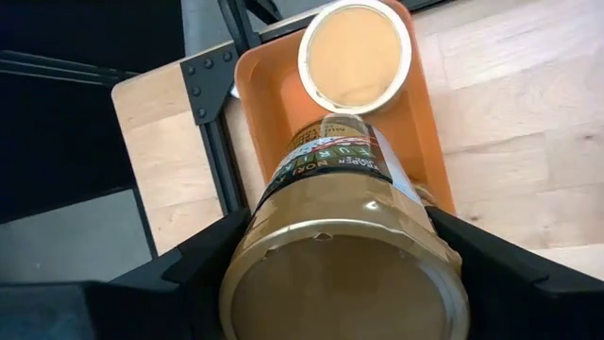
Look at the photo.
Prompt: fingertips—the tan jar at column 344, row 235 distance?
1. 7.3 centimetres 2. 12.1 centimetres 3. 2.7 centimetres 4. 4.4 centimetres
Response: 4

